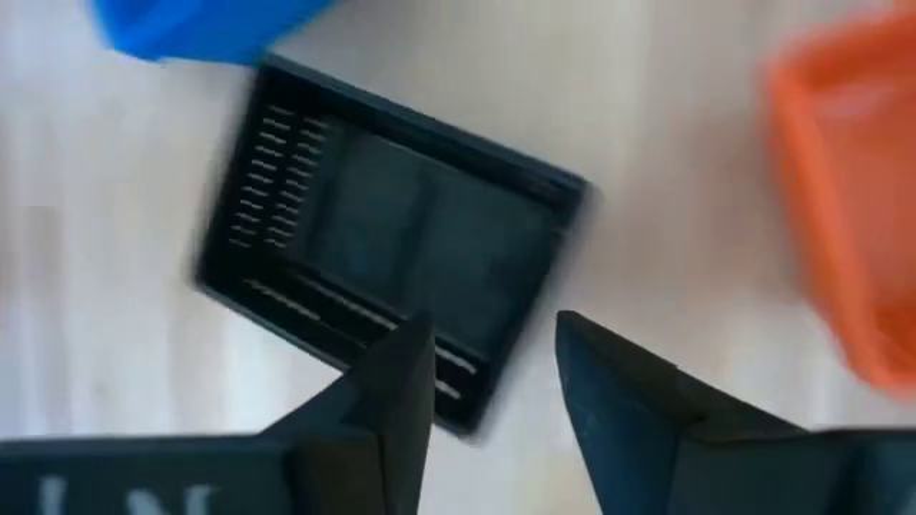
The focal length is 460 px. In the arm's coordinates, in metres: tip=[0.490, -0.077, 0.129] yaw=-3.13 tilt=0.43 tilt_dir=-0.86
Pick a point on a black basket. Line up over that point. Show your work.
Black basket: pixel (387, 219)
Where the gripper would land: (548, 285)
Offset right in the image ~ -0.086 m
Offset up in the image ~ 0.034 m
Image right, in the arm's axes = (cos(yaw), sin(yaw)) = (cos(-3.13), sin(-3.13)) = (-1.000, -0.012)
Image up, in the arm's axes = (-sin(yaw), cos(yaw)) = (0.012, -1.000)
Move = offset right * image right + offset up * image up = -0.086 * (-1.000, -0.012) + 0.034 * (0.012, -1.000) = (0.086, -0.033) m
New position = tip + move = (0.490, -0.077) + (0.086, -0.033) = (0.576, -0.110) m
Length of the move = sqrt(0.086**2 + (-0.033)**2) = 0.092 m
Lined up before the move (within 0.02 m)? 0.092 >= 0.02, so no
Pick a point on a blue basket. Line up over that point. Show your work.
Blue basket: pixel (223, 30)
Where the gripper would land: (548, 285)
Offset right in the image ~ -0.154 m
Offset up in the image ~ 0.125 m
Image right, in the arm's axes = (cos(yaw), sin(yaw)) = (cos(-3.13), sin(-3.13)) = (-1.000, -0.012)
Image up, in the arm's axes = (-sin(yaw), cos(yaw)) = (0.012, -1.000)
Move = offset right * image right + offset up * image up = -0.154 * (-1.000, -0.012) + 0.125 * (0.012, -1.000) = (0.155, -0.123) m
New position = tip + move = (0.490, -0.077) + (0.155, -0.123) = (0.645, -0.200) m
Length of the move = sqrt(0.155**2 + (-0.123)**2) = 0.198 m
Lined up before the move (within 0.02 m)? 0.198 >= 0.02, so no
